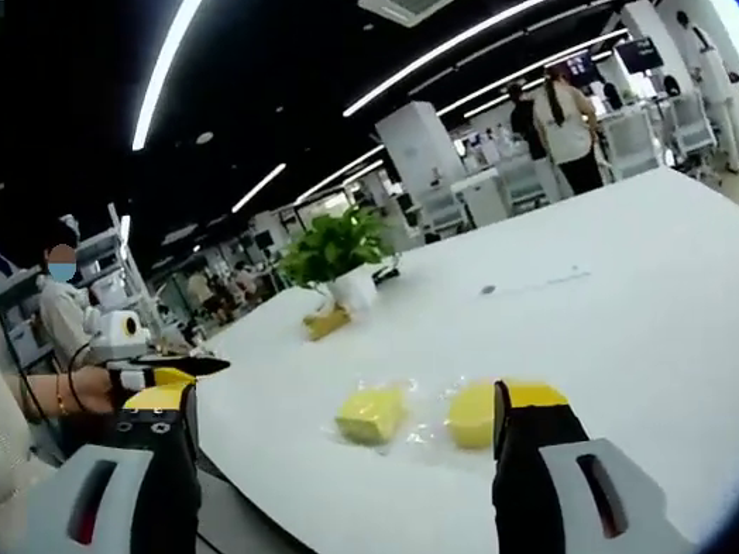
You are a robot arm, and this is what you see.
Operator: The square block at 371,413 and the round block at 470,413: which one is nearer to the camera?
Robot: the round block
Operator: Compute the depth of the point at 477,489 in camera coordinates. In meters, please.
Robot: ~0.232 m
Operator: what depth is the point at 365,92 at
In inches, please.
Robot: ~150.2 in
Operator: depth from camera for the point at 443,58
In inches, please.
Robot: ~154.7 in
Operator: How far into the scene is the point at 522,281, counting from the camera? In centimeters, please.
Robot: ~60.0 cm
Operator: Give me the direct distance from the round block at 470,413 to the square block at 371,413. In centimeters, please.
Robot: ~14.0 cm
